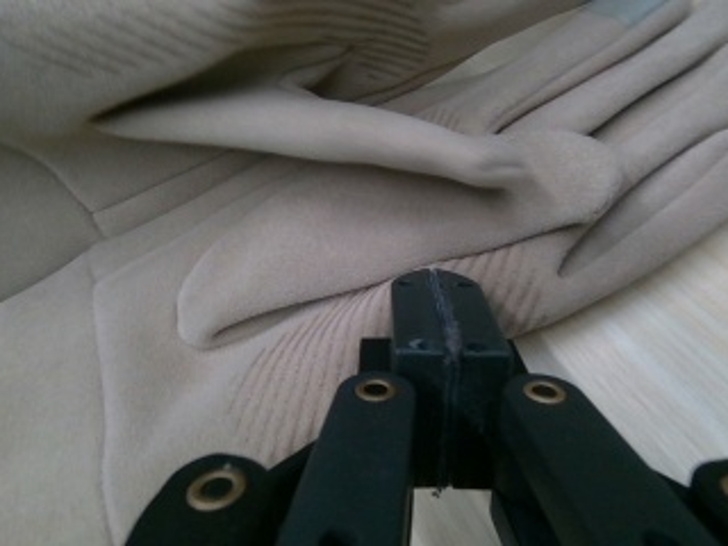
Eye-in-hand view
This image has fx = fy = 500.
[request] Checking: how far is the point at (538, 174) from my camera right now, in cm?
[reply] About 9.9 centimetres
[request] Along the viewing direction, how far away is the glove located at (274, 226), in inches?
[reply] About 4.4 inches
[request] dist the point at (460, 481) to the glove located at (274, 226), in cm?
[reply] About 6.6 centimetres
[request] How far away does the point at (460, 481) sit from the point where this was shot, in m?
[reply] About 0.074 metres
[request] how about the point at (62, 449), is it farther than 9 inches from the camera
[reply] Nope
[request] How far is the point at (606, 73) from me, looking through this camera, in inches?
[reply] About 4.8 inches
